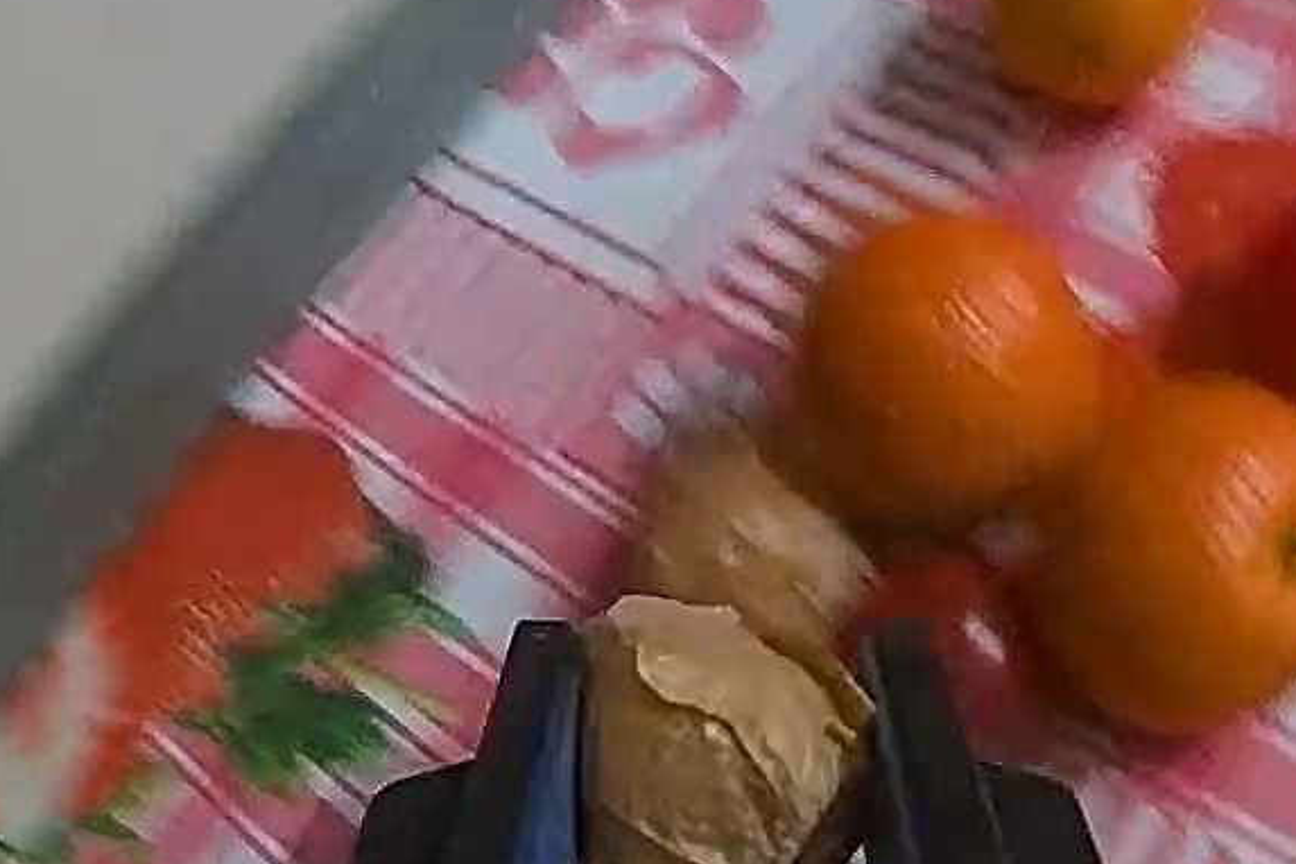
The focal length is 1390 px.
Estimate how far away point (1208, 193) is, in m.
0.189
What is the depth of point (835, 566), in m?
0.153
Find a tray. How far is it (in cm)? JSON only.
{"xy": [26, 114], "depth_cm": 24.8}
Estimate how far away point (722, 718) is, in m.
0.105
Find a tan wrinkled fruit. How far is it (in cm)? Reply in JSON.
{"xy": [718, 747], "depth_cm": 10.4}
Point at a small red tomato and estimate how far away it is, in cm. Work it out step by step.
Pixel: (969, 593)
Edges: (885, 570), (1039, 700)
Span in the image = sqrt((1039 - 885)**2 + (700 - 570)**2) = 202 px
Real span ~ 2.2 cm
Depth = focal length * real span / span in the image = 1390 * 2.2 / 202 = 15.1 cm
